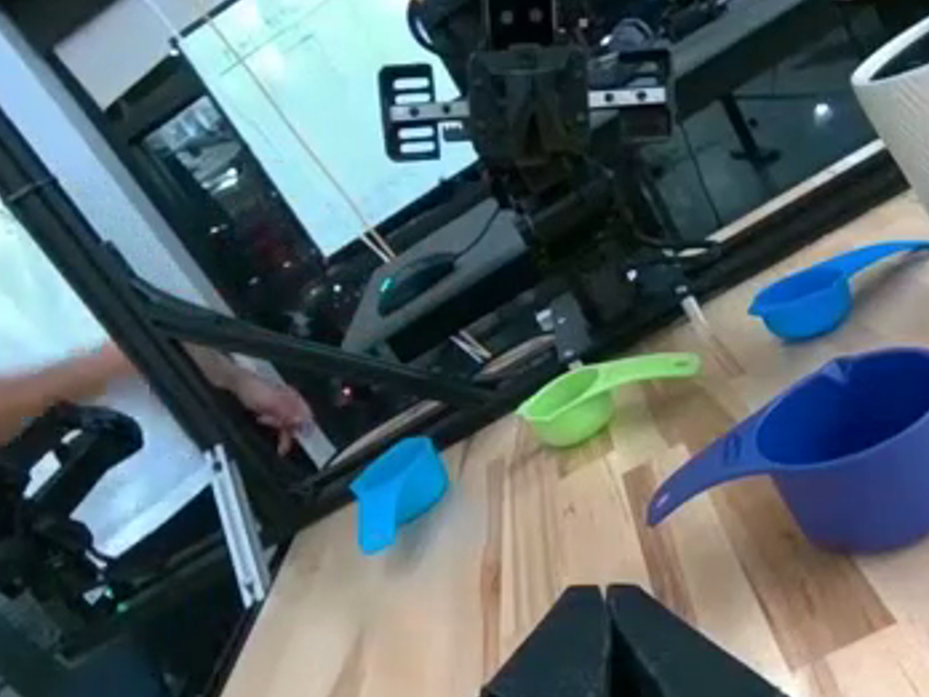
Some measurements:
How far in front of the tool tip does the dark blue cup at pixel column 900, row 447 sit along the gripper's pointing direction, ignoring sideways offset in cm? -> 21.3
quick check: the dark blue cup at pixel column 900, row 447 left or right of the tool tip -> right
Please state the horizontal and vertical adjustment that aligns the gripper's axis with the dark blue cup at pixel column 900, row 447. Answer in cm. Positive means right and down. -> [13.0, 5.0]
